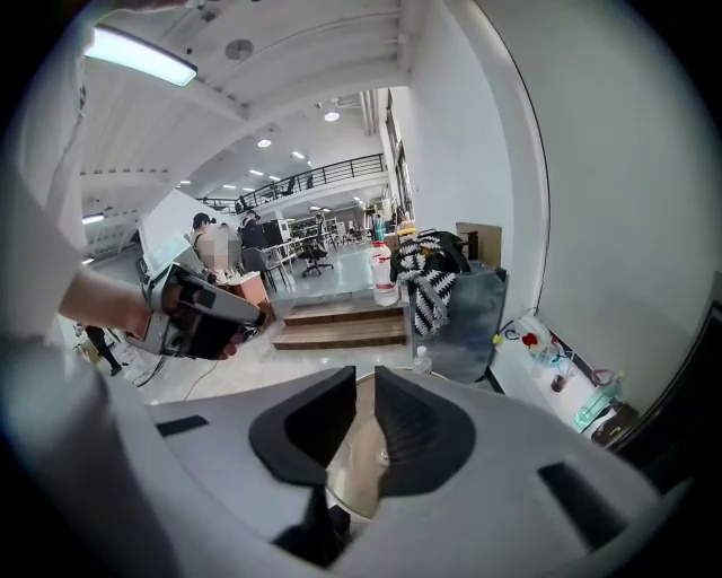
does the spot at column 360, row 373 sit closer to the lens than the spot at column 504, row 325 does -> no
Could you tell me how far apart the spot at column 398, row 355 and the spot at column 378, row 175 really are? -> 6.56 m
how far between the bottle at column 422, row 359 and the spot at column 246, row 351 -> 2.15 m
